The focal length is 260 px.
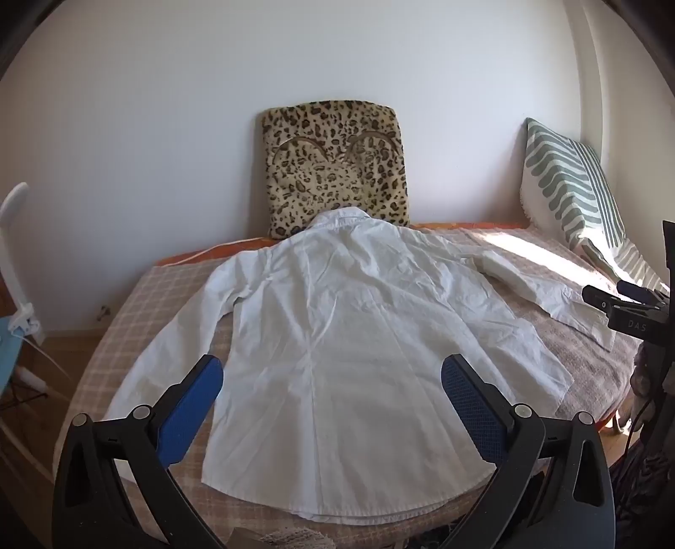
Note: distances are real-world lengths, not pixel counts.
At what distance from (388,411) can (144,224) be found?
782mm

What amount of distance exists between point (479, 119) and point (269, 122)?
2.123 ft

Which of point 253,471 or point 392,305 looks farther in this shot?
point 392,305

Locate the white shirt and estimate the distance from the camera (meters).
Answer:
(338, 338), 0.333 meters

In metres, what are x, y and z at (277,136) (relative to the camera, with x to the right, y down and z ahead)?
(-0.135, -0.351, 0.555)

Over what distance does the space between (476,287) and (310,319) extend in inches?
11.46

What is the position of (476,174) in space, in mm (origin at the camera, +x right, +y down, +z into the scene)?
(477, -351, 718)

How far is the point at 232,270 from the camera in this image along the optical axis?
468mm

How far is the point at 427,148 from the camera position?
26.04 inches

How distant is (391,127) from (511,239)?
45.4cm

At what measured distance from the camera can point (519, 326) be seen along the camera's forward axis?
0.306m

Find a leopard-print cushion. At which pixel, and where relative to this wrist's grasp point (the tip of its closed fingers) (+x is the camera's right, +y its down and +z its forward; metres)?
[333, 169], offset (0.003, -0.311, 0.479)

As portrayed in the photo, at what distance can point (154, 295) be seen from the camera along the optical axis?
1.440ft

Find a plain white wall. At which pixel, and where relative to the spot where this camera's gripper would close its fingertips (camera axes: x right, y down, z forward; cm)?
(211,106), offset (-31.2, -48.2, 37.4)

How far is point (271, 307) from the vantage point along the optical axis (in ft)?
1.274

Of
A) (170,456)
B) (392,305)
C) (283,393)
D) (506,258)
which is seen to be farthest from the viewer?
(506,258)

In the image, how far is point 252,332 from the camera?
34.1 centimetres

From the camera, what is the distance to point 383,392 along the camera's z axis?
259mm

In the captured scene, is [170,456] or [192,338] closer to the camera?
[170,456]

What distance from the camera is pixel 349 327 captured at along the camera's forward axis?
0.351 metres
